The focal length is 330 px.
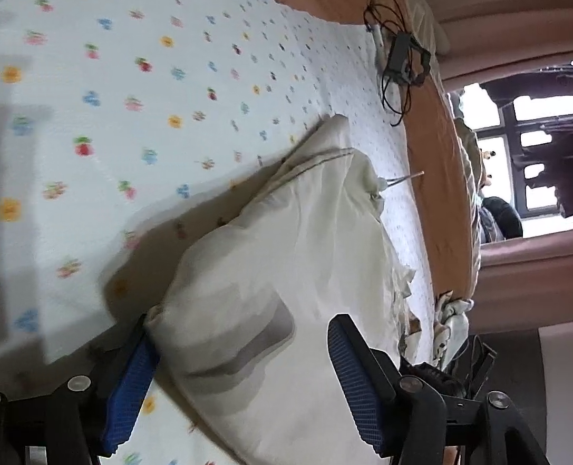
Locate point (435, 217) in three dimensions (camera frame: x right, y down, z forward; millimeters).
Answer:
(448, -44, 898)

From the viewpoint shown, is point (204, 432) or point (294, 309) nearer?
point (204, 432)

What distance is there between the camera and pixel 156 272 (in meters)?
0.115

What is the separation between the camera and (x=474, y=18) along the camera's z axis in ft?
3.568

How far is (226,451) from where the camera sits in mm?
130

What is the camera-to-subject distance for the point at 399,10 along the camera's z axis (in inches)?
23.97

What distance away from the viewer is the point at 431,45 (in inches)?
37.77

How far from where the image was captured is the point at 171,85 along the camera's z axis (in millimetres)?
132

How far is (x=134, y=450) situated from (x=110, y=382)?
4.8cm

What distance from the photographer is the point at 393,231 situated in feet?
1.697

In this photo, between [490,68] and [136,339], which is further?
[490,68]

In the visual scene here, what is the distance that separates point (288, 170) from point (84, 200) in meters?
0.137

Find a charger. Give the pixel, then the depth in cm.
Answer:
(398, 52), 59.2 cm

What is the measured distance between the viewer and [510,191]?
2239mm

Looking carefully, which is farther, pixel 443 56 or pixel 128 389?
pixel 443 56

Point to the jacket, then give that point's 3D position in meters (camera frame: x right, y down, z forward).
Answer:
(293,268), at (0.004, 0.020, 0.176)

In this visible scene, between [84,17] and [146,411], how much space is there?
15.8 cm

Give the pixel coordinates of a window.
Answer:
[547, 108]

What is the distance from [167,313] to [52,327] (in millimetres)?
39

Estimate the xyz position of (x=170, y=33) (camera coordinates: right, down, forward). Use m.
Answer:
(-0.056, -0.102, 0.134)
